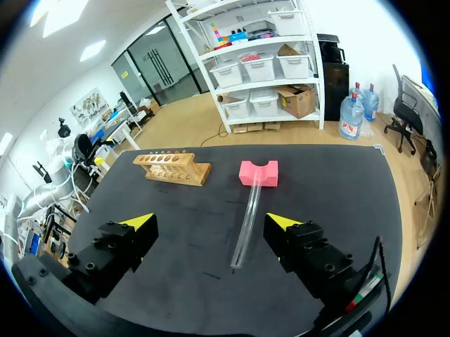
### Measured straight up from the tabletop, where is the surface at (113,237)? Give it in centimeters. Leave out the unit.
23.2

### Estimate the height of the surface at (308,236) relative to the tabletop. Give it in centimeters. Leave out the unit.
19.6

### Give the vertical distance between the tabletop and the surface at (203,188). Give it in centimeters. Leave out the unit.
0.0

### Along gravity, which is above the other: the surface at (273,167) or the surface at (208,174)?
surface at (273,167)

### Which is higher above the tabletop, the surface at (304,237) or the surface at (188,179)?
surface at (304,237)

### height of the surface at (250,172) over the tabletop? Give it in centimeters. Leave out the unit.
3.4

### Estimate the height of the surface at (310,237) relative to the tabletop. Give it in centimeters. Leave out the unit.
19.5

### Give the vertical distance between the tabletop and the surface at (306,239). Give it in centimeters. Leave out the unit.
19.5

